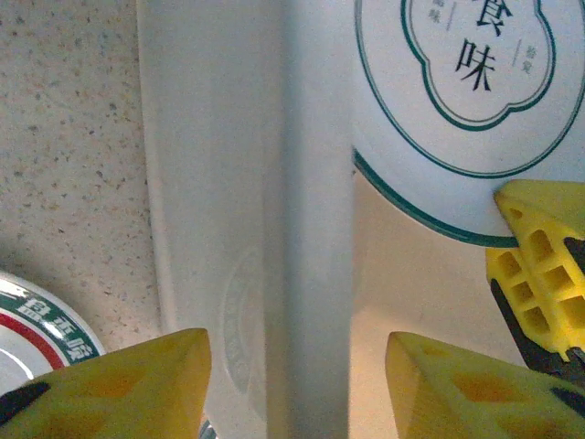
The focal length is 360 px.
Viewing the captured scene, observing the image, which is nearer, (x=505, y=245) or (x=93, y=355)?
(x=505, y=245)

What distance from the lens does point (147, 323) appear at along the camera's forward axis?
0.220m

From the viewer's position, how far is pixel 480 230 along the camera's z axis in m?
0.144

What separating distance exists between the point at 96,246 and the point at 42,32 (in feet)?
0.362

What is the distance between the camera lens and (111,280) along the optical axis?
0.670ft

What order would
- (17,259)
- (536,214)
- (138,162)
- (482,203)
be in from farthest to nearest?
(138,162), (17,259), (482,203), (536,214)

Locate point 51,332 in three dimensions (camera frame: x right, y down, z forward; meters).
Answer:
(-0.123, 0.058, 0.180)

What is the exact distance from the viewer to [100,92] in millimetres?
189

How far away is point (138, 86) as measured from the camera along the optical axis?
0.658ft

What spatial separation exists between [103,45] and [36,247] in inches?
4.41

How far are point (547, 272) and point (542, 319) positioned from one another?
0.023 meters

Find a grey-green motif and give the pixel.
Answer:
(457, 82)

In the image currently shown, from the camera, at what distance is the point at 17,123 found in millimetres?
171

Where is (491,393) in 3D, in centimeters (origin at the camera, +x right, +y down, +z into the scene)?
(3.9, 3.4, 6.9)

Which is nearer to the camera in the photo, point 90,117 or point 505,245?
point 505,245

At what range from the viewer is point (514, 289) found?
14.2cm

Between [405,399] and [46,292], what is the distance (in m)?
0.173

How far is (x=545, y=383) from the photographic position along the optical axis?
2.49 inches
